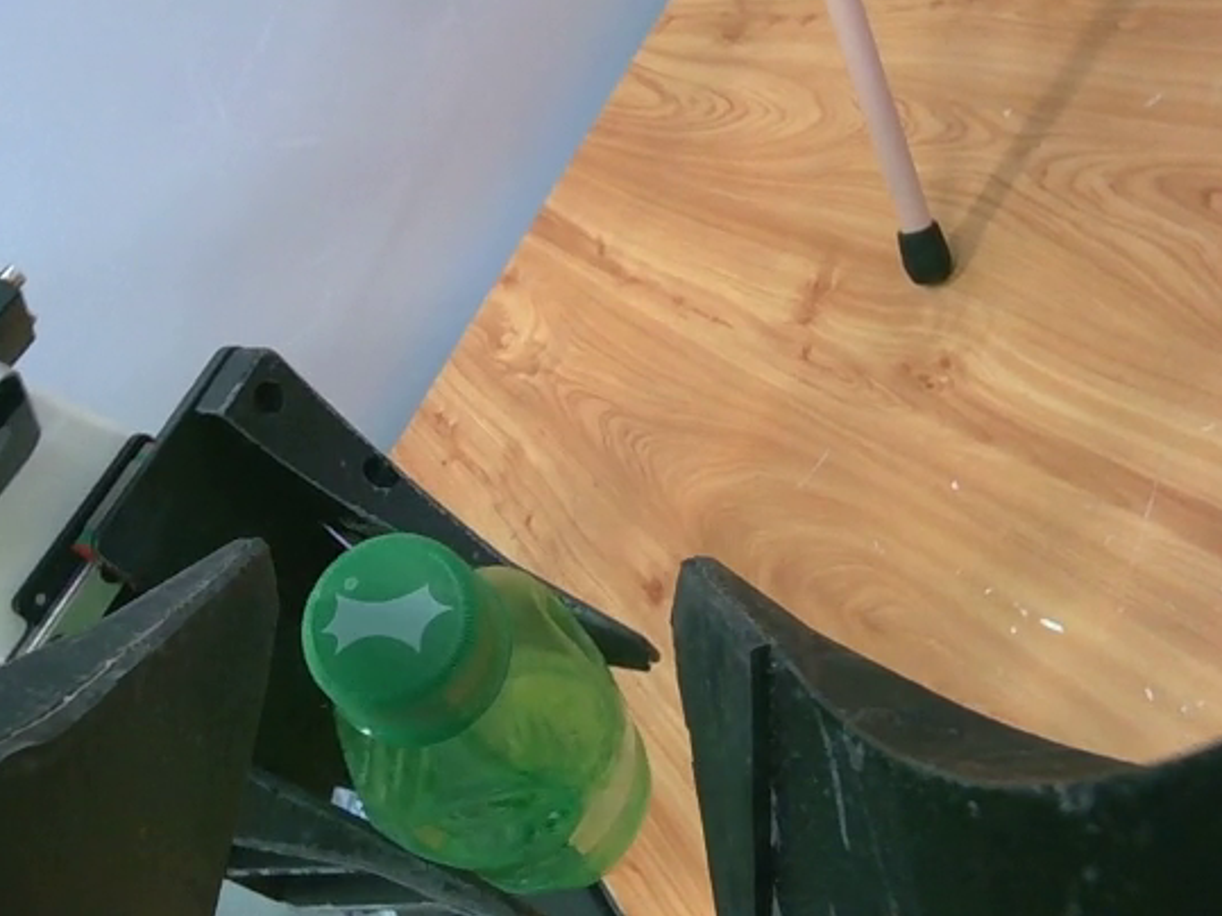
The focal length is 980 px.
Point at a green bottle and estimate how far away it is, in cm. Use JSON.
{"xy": [495, 758], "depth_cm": 16.6}
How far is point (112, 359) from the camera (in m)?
0.720
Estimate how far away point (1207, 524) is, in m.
0.313
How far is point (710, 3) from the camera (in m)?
0.690
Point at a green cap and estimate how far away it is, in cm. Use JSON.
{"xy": [409, 647], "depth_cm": 14.7}
